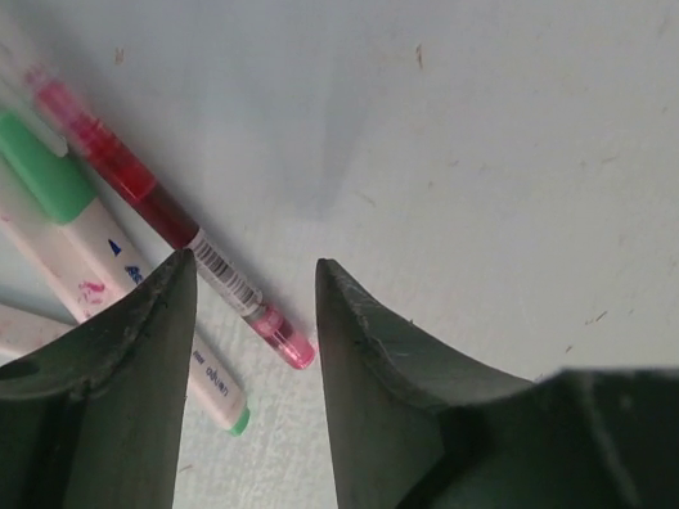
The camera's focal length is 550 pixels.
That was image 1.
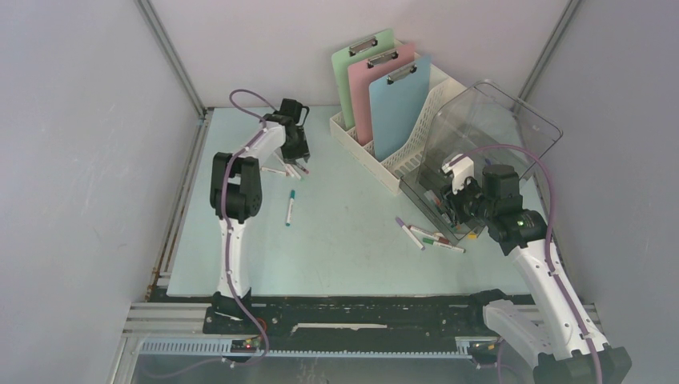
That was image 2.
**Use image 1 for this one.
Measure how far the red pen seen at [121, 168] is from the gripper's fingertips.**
4.3cm

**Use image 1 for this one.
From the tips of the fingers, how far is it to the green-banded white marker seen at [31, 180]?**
6.0cm

